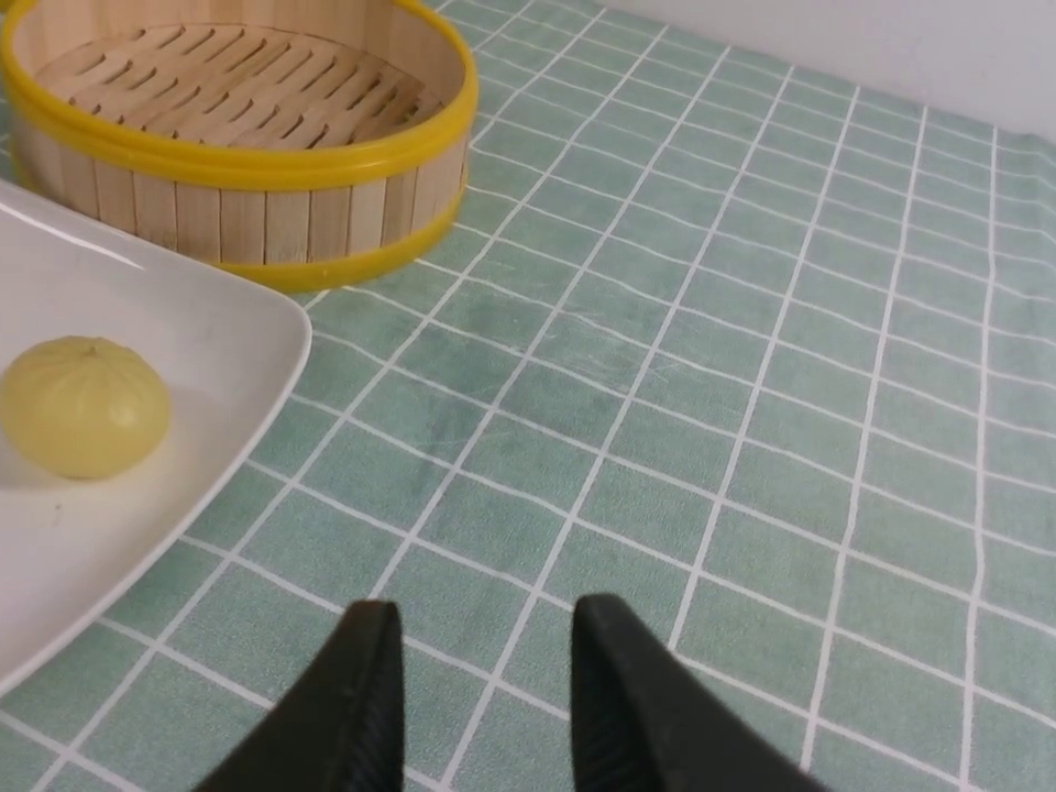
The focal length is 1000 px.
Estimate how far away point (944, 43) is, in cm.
68.0
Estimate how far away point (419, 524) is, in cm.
36.0
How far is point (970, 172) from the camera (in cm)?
63.4
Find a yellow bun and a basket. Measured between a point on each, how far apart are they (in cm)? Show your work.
Yellow bun: at (85, 394), depth ≈ 32.5 cm
Basket: at (241, 124), depth ≈ 49.7 cm
Gap across the image ≈ 13.8 cm
Depth gap = 49.7 - 32.5 = 17.2 cm
Distance = sqrt(gap across the image^2 + depth gap^2) = sqrt(13.8^2 + 17.2^2) = 22.1 cm
